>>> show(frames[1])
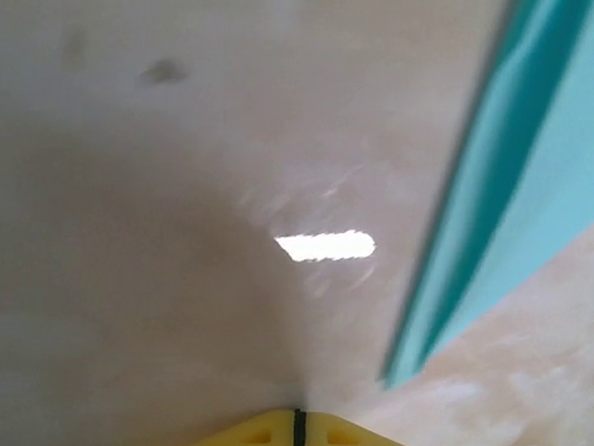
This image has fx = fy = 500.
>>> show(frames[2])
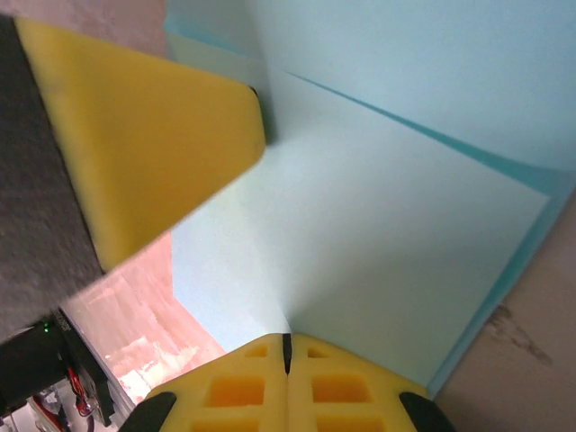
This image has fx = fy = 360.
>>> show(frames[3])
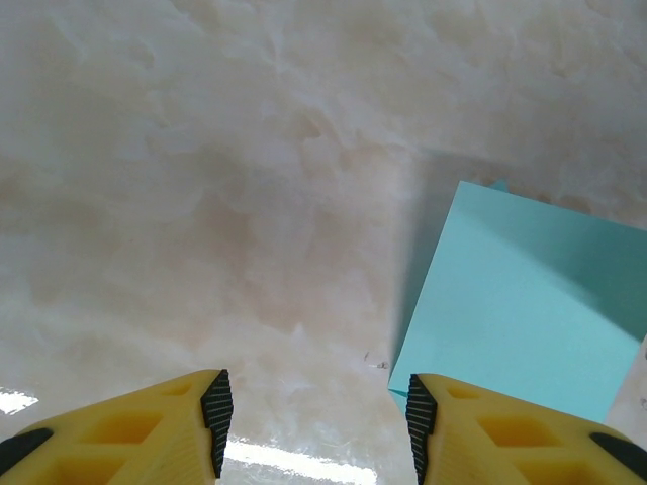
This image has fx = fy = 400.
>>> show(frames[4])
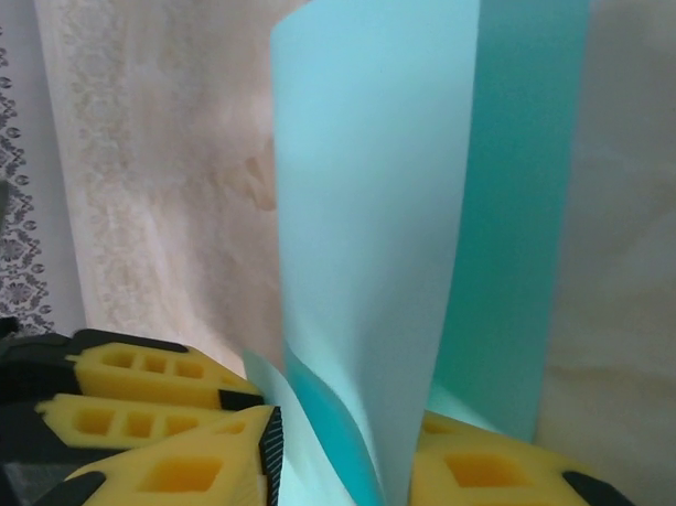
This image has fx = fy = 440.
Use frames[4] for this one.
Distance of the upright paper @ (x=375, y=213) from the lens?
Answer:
11.3 cm
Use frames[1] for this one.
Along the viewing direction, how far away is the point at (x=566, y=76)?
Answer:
8.5 cm
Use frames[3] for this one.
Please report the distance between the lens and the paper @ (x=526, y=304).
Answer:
16.2 cm
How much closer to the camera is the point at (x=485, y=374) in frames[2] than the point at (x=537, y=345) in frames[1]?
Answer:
5.5 cm
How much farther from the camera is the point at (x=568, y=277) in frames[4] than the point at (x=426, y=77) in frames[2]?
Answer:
2.7 cm
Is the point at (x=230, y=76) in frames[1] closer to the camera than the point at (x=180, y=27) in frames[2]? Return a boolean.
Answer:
true
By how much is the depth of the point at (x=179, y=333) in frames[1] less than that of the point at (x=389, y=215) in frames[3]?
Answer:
10.6 cm
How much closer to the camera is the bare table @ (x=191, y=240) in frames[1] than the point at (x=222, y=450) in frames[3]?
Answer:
2.1 cm
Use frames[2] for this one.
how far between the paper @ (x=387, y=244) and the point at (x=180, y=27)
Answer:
7.4 cm
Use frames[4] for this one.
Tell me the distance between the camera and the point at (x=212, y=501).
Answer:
5.6 cm
